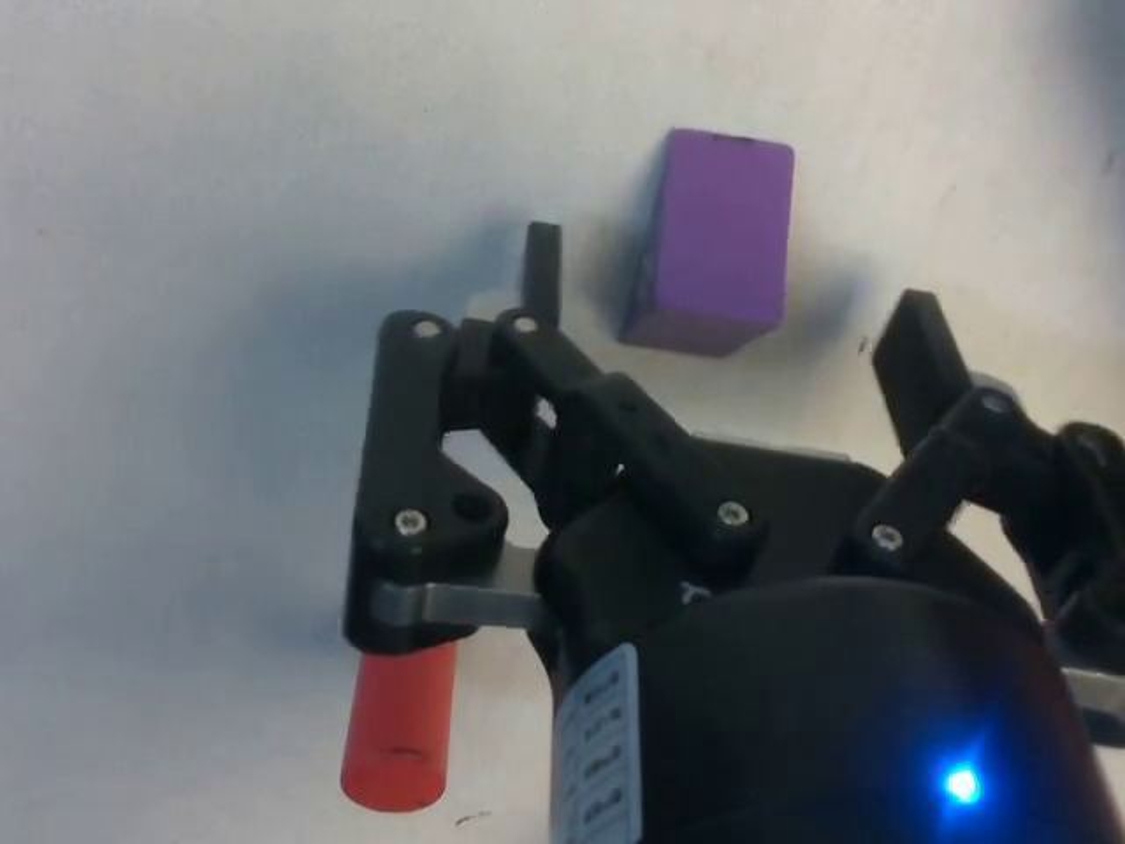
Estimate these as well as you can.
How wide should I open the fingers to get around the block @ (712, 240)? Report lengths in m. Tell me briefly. The block @ (712, 240) is roughly 0.030 metres across.
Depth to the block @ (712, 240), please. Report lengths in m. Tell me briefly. The range from the camera to the block @ (712, 240) is 0.232 metres.
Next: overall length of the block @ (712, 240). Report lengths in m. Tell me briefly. The real-world length of the block @ (712, 240) comes to approximately 0.053 metres.
